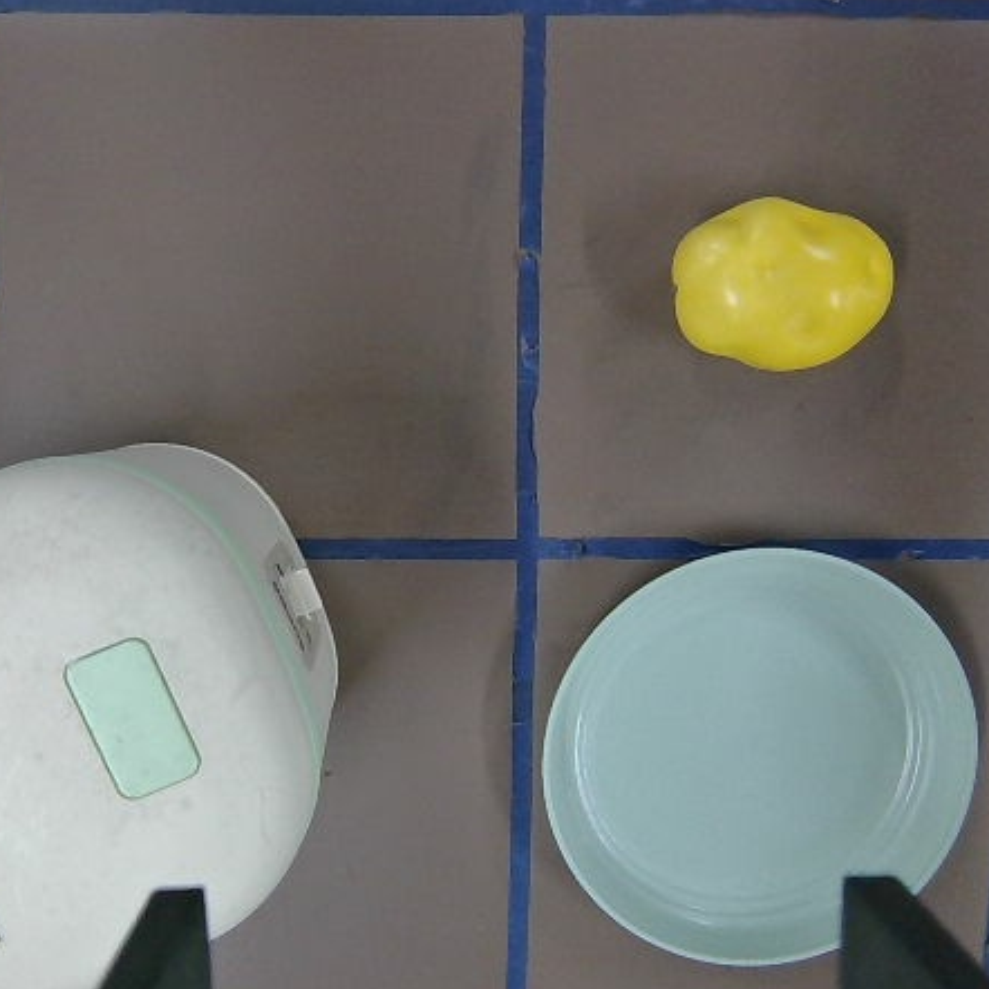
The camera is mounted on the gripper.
Input: If grasping right here misses the green button located at <126, 701>, should the retry be further to the left or right in the camera view?
Output: Left.
Input: Which way should the green button located at <126, 701> slide to reach the nearer side edge of the photo, right or left?
Output: Left.
Input: Was the camera aimed too far right to have the green plate located at <761, 735> centred?
Output: No.
